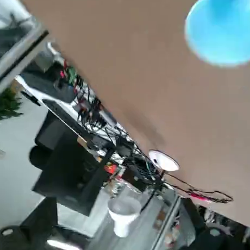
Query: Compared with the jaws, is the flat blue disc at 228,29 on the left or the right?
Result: Right
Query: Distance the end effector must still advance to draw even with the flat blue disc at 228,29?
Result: Around 9.2 cm
